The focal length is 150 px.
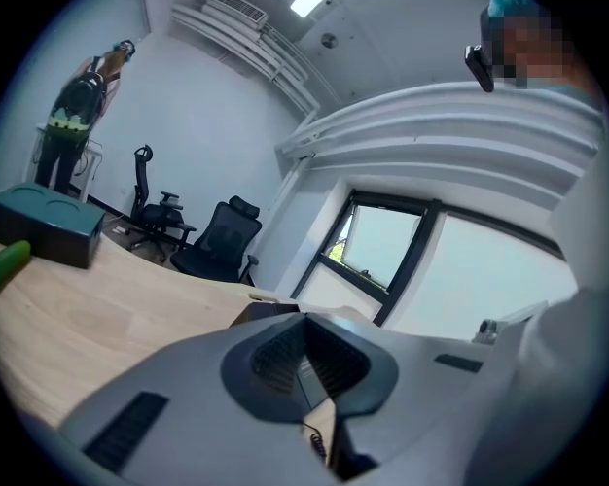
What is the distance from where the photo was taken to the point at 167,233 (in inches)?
58.87

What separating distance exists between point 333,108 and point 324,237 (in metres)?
2.01

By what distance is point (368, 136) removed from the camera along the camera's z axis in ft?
3.16

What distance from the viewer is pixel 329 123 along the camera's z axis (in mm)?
1057

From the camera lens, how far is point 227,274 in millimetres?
1055

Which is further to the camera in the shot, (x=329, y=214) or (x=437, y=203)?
(x=329, y=214)

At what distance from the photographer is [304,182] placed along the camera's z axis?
1.93m

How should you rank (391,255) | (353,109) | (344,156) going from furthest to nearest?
(344,156)
(391,255)
(353,109)

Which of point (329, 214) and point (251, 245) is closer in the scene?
point (329, 214)

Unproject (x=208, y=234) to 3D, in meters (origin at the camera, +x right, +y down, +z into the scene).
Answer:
(-0.859, -0.074, 1.182)

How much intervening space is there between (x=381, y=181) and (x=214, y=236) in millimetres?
1562

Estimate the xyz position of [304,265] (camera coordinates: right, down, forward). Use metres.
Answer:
(0.005, 0.242, 1.538)

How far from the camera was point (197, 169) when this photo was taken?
4.785ft

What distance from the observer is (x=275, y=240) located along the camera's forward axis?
1819mm

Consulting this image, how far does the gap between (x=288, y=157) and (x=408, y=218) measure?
179.9 cm

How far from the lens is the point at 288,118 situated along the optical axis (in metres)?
1.83

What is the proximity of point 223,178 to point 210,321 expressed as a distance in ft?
6.43

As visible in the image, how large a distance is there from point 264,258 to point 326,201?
3.456ft

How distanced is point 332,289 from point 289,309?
117.0 centimetres

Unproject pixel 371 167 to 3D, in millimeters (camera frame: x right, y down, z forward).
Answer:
(609, -689, 1194)

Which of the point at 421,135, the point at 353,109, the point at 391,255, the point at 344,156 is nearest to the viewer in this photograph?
the point at 421,135

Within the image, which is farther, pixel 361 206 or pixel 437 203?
pixel 361 206

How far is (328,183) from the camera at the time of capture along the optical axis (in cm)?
153.8
